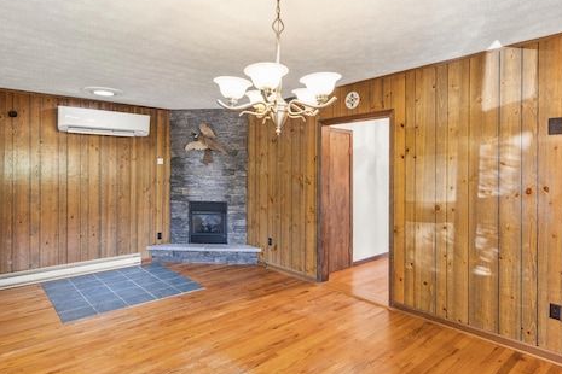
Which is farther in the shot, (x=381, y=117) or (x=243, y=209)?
(x=243, y=209)

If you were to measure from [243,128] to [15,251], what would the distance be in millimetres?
3433

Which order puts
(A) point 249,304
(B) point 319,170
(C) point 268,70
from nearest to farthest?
(C) point 268,70 < (A) point 249,304 < (B) point 319,170

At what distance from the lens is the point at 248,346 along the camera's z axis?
2713mm

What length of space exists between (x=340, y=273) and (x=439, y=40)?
10.6ft

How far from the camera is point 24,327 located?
2.95 meters

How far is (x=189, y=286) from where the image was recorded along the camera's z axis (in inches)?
160

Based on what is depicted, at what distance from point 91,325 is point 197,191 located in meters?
2.60

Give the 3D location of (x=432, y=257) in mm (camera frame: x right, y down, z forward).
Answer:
(1435, 672, 3254)

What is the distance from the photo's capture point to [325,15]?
214cm

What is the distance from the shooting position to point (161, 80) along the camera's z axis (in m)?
3.59

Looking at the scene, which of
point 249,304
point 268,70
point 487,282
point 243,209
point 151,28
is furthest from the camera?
point 243,209

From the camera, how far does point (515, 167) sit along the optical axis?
2.72 metres

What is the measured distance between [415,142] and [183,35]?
236 centimetres

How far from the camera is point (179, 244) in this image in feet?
17.3

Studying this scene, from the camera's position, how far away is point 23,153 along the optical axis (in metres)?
4.07

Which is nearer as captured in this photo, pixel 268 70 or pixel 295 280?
pixel 268 70

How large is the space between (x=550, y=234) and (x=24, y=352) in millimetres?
4131

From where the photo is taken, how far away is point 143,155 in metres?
5.07

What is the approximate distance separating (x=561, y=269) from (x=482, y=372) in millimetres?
957

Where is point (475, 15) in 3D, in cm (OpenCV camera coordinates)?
(124, -111, 217)

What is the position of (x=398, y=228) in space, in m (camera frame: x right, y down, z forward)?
(1.20, 0.43, 3.50)

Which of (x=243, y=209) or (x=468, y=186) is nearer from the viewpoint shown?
(x=468, y=186)
